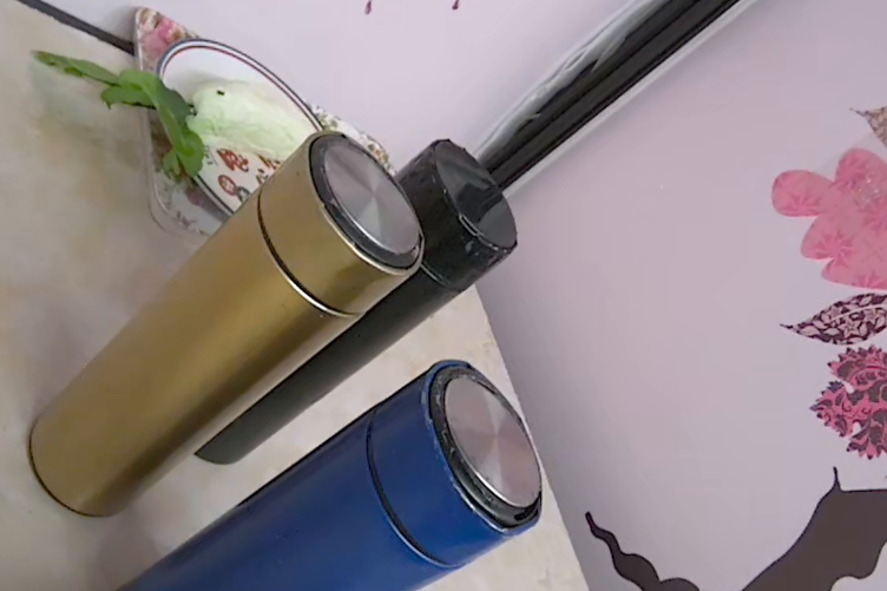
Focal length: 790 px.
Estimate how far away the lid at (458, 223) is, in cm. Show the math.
Physical size ~ 5.9 cm
Opposite edges: (409, 163), (492, 266)
Size in pixels = sqrt((492 - 409)**2 + (266 - 163)**2) = 132 px
Distance from the camera = focal length * physical size / size in pixels = 790 * 5.9 / 132 = 35.3 cm
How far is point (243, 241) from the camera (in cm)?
30.0
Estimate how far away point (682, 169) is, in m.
0.816
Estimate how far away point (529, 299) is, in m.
0.915
